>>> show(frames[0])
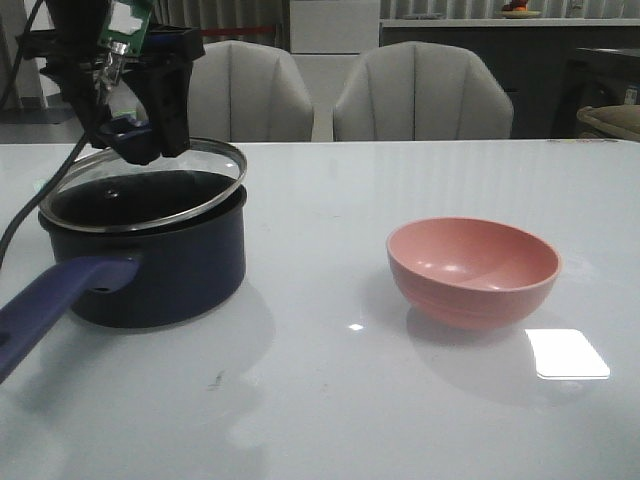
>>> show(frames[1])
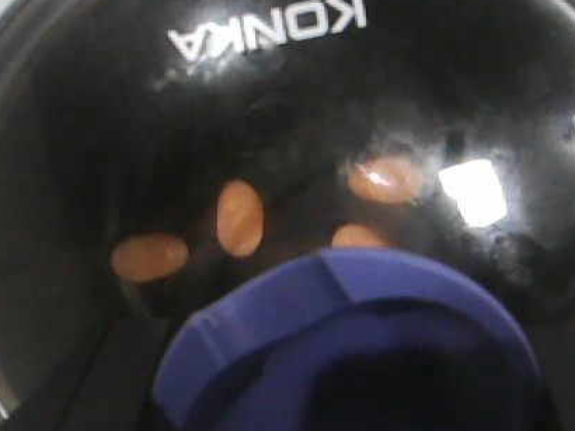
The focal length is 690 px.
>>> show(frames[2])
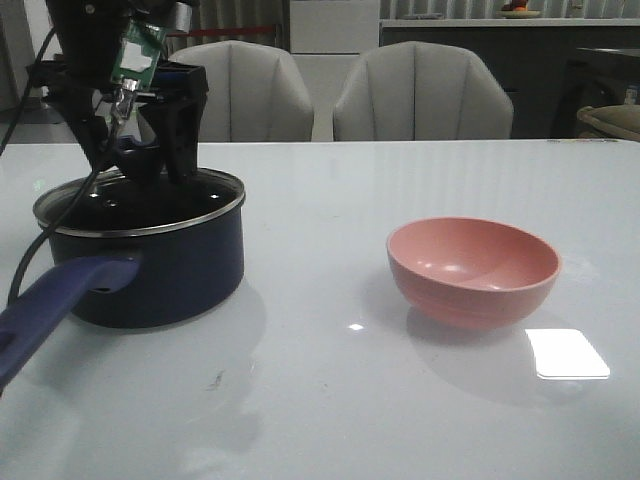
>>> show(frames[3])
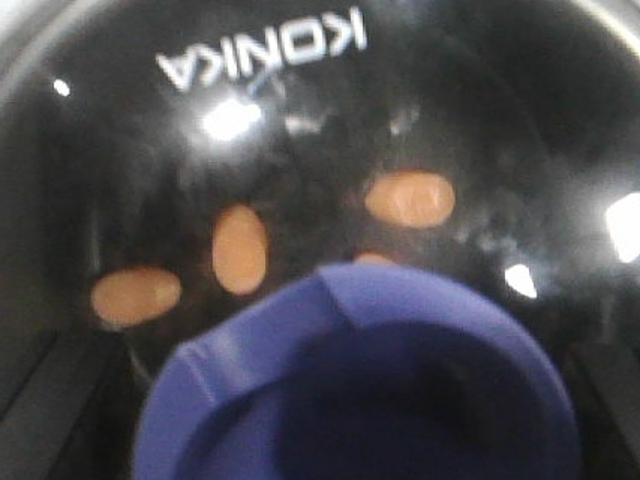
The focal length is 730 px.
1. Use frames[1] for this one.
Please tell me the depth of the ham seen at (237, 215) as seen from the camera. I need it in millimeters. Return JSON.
{"result_mm": 238}
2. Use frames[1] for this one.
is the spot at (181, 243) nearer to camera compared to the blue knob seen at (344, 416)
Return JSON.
{"result": false}
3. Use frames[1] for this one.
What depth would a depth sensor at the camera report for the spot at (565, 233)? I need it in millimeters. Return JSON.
{"result_mm": 192}
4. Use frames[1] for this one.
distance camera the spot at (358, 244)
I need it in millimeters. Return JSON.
{"result_mm": 237}
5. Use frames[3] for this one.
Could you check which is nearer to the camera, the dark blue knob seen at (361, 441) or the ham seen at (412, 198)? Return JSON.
{"result": "dark blue knob"}
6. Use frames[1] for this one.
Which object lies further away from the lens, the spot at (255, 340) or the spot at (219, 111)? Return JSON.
{"result": "spot at (219, 111)"}
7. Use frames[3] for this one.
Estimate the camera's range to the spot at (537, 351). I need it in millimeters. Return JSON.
{"result_mm": 97}
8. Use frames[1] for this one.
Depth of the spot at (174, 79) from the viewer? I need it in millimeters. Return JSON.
{"result_mm": 203}
